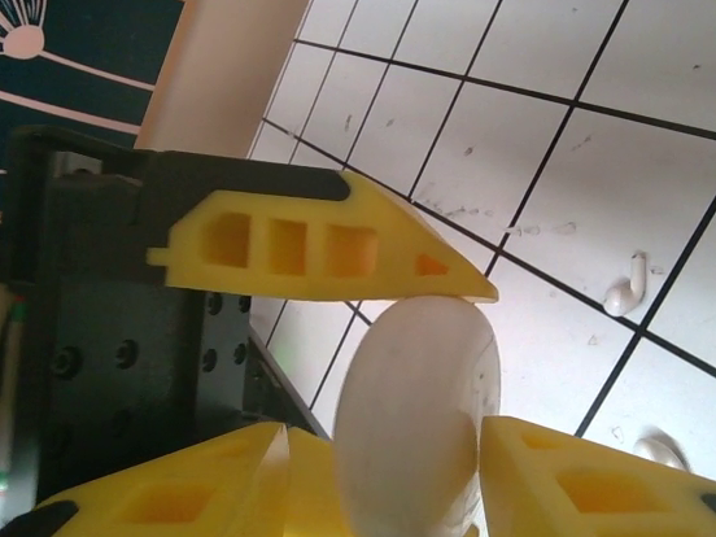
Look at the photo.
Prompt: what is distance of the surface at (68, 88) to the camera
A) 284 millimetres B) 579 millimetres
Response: B

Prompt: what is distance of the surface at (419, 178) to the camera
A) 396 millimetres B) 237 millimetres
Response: A

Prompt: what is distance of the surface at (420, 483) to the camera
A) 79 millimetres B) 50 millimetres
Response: A

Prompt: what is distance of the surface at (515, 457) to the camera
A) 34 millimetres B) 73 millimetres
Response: B

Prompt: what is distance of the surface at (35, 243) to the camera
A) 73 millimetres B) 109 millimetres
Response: B

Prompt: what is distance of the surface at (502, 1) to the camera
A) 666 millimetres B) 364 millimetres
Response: B

